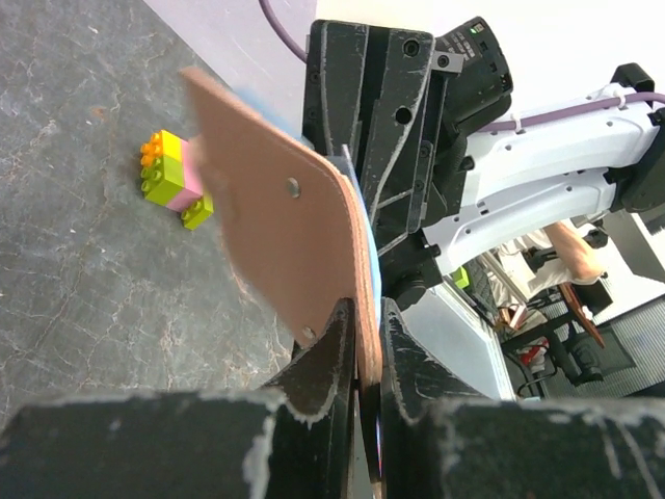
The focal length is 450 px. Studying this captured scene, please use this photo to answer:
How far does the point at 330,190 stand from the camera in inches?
5.00

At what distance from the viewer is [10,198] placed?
321 millimetres

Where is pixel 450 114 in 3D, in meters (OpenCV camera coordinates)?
(0.082, -0.093, 0.303)

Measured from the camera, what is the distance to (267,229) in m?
0.17

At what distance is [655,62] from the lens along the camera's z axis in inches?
25.37

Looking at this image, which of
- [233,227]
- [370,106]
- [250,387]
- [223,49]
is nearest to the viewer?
[233,227]

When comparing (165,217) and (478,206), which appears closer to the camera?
(165,217)

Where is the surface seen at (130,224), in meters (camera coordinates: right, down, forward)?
(-0.165, -0.021, 0.385)

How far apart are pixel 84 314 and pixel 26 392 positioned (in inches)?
2.43

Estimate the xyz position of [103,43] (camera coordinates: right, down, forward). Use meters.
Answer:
(-0.238, -0.216, 0.491)

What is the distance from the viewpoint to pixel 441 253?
451 millimetres

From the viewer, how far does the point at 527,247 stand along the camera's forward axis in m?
1.39

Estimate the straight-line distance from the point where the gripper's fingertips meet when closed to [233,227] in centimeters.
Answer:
7.3

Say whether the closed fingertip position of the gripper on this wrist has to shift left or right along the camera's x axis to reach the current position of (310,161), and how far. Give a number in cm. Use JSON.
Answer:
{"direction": "left", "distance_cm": 1.8}

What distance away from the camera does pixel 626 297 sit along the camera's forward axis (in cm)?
379.2

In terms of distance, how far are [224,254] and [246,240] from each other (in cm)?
27.9

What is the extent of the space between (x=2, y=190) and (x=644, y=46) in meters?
0.80

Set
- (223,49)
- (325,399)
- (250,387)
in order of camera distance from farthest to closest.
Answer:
(223,49)
(250,387)
(325,399)

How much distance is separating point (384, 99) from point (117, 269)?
0.823ft

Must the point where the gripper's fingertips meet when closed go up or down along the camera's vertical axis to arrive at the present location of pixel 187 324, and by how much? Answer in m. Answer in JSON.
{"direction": "down", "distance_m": 0.042}

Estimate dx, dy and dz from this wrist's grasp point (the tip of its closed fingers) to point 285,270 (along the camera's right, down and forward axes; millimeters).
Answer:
(-29, -11, 21)

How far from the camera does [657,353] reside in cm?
376.8

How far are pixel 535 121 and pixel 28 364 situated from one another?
399 millimetres

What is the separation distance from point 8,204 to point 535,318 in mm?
3964

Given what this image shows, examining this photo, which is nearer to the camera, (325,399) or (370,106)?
(325,399)

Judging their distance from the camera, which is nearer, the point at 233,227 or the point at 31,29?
the point at 233,227

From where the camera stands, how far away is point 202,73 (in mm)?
621
